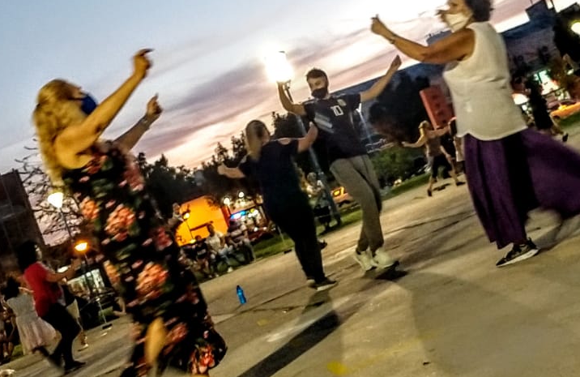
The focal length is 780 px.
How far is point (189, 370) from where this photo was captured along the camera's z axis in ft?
13.5

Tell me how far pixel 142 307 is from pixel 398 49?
233 cm

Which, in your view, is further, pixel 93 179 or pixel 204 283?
pixel 204 283

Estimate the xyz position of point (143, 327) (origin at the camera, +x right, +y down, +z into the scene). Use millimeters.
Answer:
(-757, 721, 4012)

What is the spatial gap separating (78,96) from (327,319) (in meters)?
2.56

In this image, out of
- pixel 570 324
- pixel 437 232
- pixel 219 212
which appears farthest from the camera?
pixel 219 212

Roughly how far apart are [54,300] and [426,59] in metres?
6.20

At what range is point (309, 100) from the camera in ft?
23.1

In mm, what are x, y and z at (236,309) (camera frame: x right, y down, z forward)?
(-611, 1380, 8923)

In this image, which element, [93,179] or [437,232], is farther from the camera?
[437,232]

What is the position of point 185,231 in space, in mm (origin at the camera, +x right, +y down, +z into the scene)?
(-5852, 2407, 43529)

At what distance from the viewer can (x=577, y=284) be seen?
4.07 meters

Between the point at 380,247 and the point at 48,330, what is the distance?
6611 mm

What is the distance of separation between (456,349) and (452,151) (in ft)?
53.9

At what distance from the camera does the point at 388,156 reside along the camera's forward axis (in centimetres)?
7851

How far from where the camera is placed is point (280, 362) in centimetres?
480

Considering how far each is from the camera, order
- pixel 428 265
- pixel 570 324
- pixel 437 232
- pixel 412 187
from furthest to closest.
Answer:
pixel 412 187
pixel 437 232
pixel 428 265
pixel 570 324

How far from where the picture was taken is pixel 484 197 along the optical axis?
517cm

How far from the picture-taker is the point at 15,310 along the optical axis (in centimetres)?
1163

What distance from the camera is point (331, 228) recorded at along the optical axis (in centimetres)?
2129

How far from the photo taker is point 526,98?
599 inches

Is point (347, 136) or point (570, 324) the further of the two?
point (347, 136)

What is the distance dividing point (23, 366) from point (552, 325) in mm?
12037
